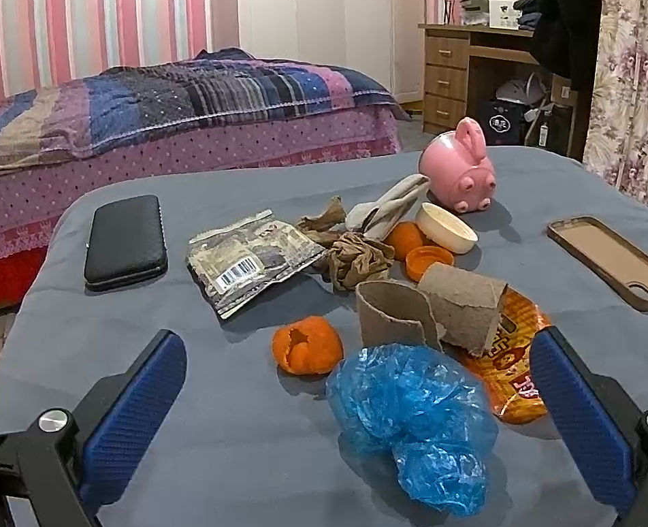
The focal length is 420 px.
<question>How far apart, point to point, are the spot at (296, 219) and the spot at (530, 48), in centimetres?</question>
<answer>193.2</answer>
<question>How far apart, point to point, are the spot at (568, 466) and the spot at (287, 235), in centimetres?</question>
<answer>26.8</answer>
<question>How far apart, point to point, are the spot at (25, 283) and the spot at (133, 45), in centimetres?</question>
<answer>221.2</answer>
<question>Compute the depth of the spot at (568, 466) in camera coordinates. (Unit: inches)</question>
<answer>7.1</answer>
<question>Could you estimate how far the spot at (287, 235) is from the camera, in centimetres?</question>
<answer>34.8</answer>
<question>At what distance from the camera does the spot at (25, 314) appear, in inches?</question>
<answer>11.9</answer>
